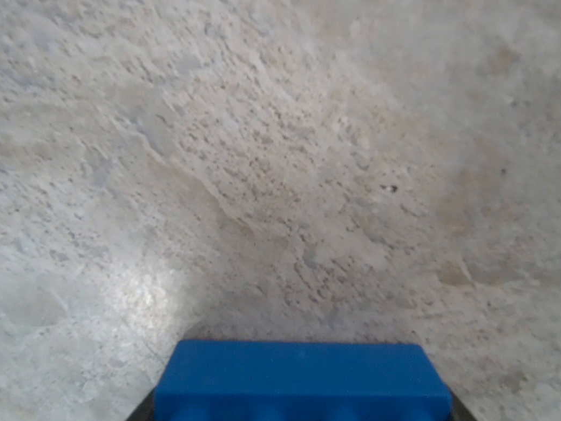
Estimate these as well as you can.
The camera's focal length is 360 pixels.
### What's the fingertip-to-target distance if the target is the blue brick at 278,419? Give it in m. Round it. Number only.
0.02

